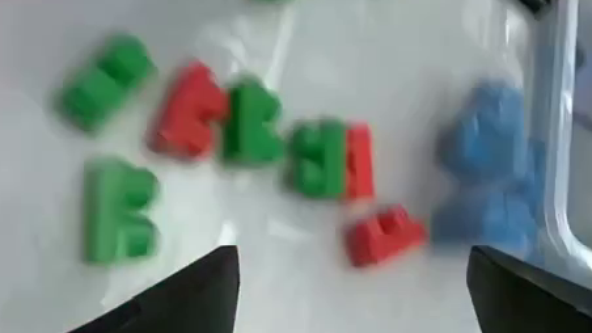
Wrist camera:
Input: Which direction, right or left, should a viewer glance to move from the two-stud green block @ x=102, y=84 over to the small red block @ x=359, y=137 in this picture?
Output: right
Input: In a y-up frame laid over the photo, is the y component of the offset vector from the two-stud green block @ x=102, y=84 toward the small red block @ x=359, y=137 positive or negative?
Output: negative
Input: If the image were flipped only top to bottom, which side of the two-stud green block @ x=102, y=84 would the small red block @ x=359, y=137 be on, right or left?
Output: right
